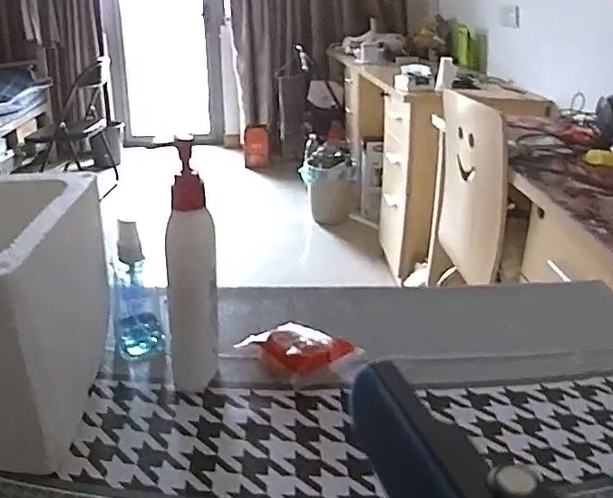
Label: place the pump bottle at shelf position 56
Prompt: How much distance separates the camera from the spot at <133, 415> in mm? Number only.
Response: 375

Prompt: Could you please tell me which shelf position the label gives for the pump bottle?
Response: The label gives shelf position 56.

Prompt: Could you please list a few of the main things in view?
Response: Bottles, a packet, chairs, desks, curtains and a bin

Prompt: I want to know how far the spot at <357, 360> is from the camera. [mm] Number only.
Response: 455

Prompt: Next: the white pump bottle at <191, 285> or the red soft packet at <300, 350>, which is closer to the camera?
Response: white pump bottle

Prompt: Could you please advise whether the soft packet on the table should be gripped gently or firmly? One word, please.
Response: Gently

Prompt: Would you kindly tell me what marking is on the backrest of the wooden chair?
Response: The backrest has a smiley face on it.

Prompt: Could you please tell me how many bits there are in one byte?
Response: Eight bits

